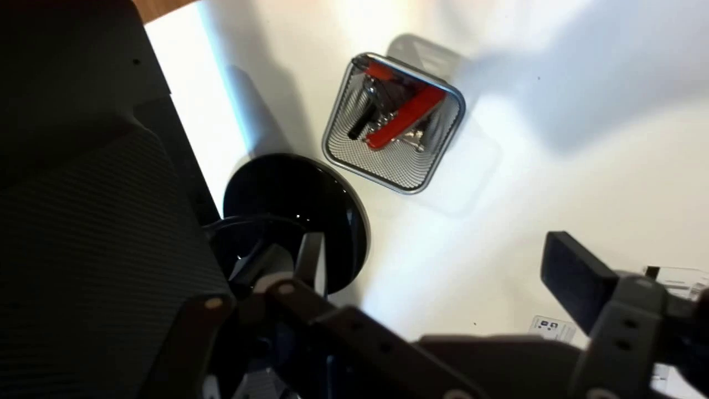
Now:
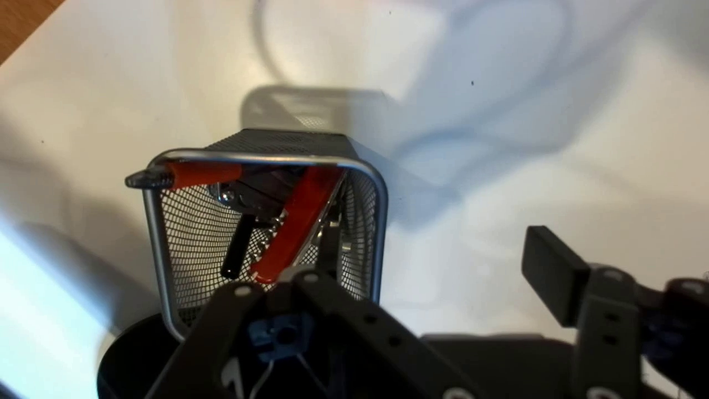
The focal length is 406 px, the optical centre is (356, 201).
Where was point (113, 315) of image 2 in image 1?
[255, 144]
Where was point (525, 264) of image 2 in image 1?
moved
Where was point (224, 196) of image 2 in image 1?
[371, 89]
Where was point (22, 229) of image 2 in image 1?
[231, 69]
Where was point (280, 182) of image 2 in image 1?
[400, 94]
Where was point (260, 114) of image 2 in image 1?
[400, 51]
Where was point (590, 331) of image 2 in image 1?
on the gripper
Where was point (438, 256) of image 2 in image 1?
[471, 184]
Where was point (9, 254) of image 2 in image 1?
[216, 82]
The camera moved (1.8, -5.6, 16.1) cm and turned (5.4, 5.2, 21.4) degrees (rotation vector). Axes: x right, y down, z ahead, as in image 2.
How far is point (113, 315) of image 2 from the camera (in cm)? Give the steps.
Same point in image 1: (255, 144)
Lens distortion: small
Without the rotation = (255, 144) rotated by (-5.4, -5.2, -21.4) degrees = (209, 229)
Parallax in x = 209 - 113 = 96 px
Pixels from centre = 209 - 356 = -147 px
Depth = (focal length * move right - pixels from centre * move ahead) / parallax = (406 * 1.8 - (-147) * 16.1) / 96 = (730.8 - (-2366.7)) / 96 = 3097.5 / 96 = 32.3 cm
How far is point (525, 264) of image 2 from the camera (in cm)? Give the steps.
Same point in image 1: it moved, so can't triangulate
Estimated depth ≈ 16.5 cm
